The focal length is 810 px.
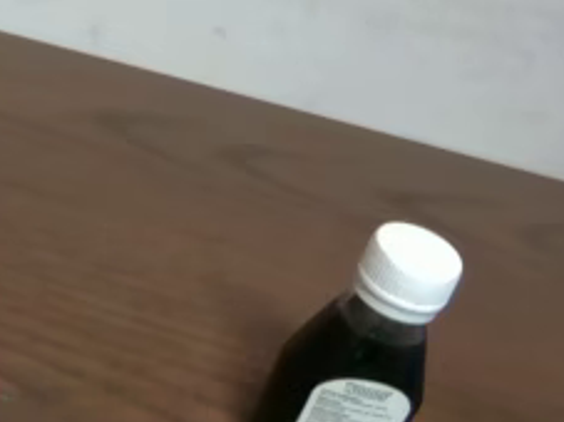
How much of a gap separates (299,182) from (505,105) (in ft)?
0.62

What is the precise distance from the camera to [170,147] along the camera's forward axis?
0.52 meters

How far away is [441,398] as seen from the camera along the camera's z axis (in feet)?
1.32

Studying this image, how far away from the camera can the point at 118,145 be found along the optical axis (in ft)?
1.63

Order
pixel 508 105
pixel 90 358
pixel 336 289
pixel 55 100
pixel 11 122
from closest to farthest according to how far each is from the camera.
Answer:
pixel 90 358 → pixel 336 289 → pixel 11 122 → pixel 55 100 → pixel 508 105

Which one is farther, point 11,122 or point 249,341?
point 11,122

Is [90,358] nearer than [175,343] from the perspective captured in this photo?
Yes

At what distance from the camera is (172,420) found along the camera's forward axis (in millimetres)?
327

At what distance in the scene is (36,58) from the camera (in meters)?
0.56

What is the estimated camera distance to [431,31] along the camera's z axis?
0.60 metres

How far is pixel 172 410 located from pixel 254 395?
4.1cm

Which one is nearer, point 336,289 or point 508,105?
point 336,289

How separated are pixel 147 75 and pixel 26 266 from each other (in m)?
0.26

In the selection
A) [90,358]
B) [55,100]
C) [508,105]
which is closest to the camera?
[90,358]

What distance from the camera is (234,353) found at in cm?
37.4

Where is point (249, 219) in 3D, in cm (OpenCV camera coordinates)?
(-2.1, 0.5, 47.6)

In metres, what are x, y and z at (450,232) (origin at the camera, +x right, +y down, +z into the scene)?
(0.102, 0.013, 0.547)

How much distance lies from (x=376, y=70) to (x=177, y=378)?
34.0 centimetres

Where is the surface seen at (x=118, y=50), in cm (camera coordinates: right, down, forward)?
(-12.4, -12.1, 59.9)

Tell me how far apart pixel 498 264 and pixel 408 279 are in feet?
0.90

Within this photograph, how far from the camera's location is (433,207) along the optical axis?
56.6 centimetres

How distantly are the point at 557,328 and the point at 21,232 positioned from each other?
301 mm

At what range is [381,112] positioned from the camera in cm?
63.7
